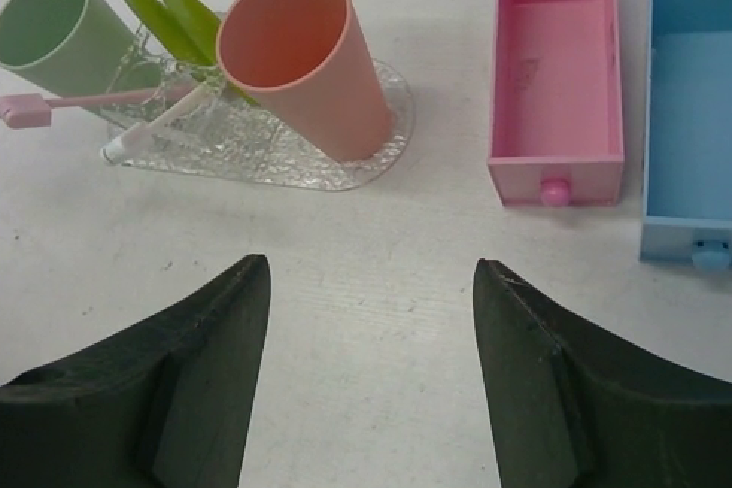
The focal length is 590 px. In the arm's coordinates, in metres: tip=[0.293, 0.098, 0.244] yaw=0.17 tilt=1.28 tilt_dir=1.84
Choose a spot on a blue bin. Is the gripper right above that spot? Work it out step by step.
Blue bin: at (726, 155)
Where the gripper would land: (494, 373)
Error right in the picture ≈ 0.154 m
Error up in the picture ≈ 0.126 m
Picture right, in the arm's axes = (cos(yaw), sin(yaw)) = (cos(0.17), sin(0.17)) = (0.986, 0.169)
Picture up, in the arm's axes = (-sin(yaw), cos(yaw)) = (-0.169, 0.986)
Move = error right × picture right + error up × picture up = 0.154 × (0.986, 0.169) + 0.126 × (-0.169, 0.986) = (0.131, 0.150) m
Goal = tip + move = (0.293, 0.098) + (0.131, 0.150) = (0.424, 0.248) m
Distance to move = √(0.131² + 0.150²) = 0.199 m
Lined up (within 0.02 m)? 0.199 ≥ 0.02, so no
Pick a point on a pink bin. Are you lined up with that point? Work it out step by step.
Pink bin: at (570, 106)
Where the gripper would land: (494, 373)
Error right in the picture ≈ 0.065 m
Error up in the picture ≈ 0.178 m
Picture right, in the arm's axes = (cos(yaw), sin(yaw)) = (cos(0.17), sin(0.17)) = (0.986, 0.169)
Picture up, in the arm's axes = (-sin(yaw), cos(yaw)) = (-0.169, 0.986)
Move = error right × picture right + error up × picture up = 0.065 × (0.986, 0.169) + 0.178 × (-0.169, 0.986) = (0.034, 0.186) m
Goal = tip + move = (0.293, 0.098) + (0.034, 0.186) = (0.327, 0.284) m
Distance to move = √(0.034² + 0.186²) = 0.189 m
Lined up (within 0.02 m)? 0.189 ≥ 0.02, so no
